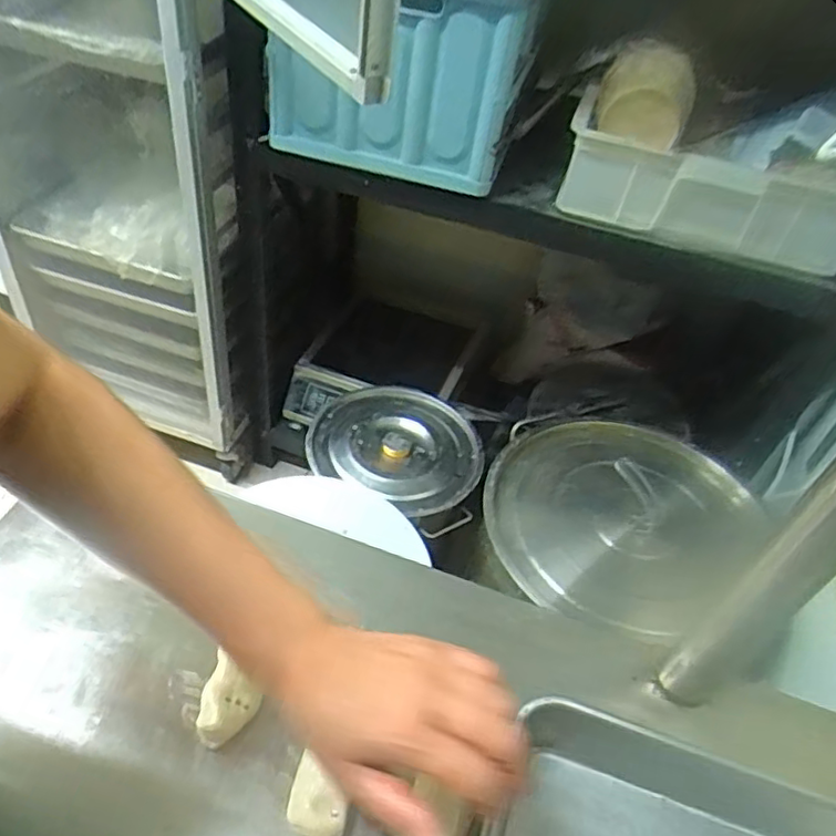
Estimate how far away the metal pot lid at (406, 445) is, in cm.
126.7
